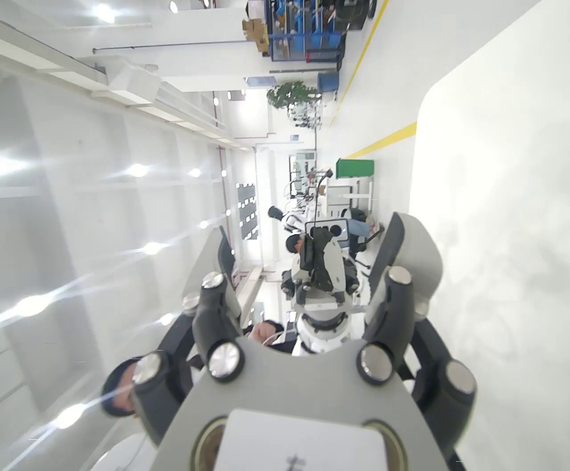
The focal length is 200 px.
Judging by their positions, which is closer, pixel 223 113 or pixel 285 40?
pixel 285 40

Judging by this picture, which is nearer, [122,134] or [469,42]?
[469,42]

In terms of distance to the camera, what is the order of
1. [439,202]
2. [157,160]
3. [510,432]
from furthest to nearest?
[157,160], [439,202], [510,432]

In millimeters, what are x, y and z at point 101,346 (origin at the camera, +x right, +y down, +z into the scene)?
(-4184, 2632, 4145)

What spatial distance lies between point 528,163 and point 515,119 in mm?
55

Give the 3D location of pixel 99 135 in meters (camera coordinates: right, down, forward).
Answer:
(-4.542, -1.900, 4.456)

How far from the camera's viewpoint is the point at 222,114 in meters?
7.324

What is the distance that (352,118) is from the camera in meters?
3.630

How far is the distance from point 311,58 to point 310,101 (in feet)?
3.376

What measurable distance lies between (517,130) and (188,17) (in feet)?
21.773

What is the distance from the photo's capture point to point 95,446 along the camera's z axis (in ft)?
12.181

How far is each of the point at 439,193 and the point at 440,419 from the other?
36.4cm

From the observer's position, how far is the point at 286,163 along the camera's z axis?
24.768ft

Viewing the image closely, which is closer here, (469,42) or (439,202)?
(439,202)

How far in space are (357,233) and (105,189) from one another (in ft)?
18.234

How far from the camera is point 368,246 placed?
111.21 inches

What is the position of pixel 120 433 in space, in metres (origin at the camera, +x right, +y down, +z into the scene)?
(-3.780, 4.420, 4.076)

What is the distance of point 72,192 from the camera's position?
13.027 ft

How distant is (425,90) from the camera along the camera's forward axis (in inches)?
58.08

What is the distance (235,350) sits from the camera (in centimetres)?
5.8

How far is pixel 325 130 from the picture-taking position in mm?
6654

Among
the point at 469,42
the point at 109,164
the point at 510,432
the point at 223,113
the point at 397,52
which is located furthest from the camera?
the point at 223,113

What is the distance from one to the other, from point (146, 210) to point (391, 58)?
611.3 centimetres
